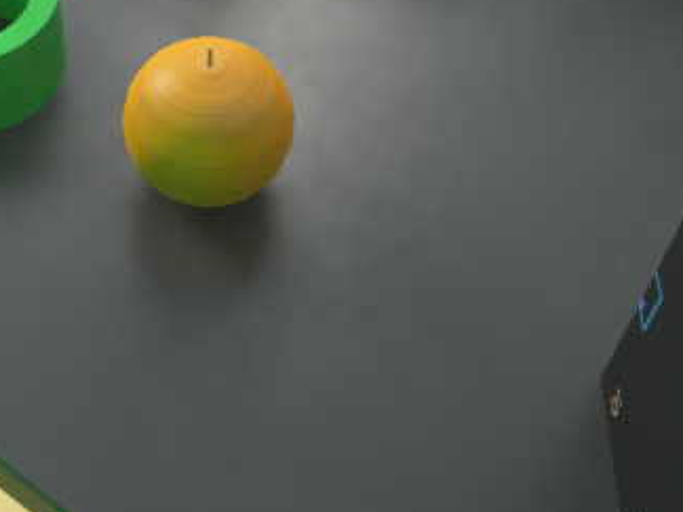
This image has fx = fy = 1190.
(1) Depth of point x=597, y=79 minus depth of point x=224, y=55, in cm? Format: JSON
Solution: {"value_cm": 11.6}
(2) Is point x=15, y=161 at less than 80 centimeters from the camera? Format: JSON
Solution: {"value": true}
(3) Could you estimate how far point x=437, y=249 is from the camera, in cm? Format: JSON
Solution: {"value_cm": 55.2}
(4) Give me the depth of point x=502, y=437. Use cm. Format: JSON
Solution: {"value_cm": 49.8}
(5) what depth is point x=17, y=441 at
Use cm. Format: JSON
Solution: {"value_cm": 47.3}
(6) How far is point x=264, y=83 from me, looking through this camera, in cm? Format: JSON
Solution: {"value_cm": 51.4}
